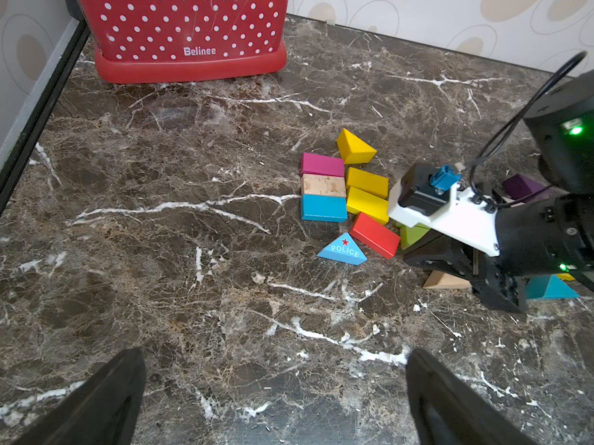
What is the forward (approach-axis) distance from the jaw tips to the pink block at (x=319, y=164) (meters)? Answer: ~0.300 meters
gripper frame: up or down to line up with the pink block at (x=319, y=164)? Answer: down
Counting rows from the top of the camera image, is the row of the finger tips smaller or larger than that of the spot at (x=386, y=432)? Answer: smaller
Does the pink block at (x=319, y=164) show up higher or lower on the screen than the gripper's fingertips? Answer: higher
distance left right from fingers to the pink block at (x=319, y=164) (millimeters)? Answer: 67 millimeters right
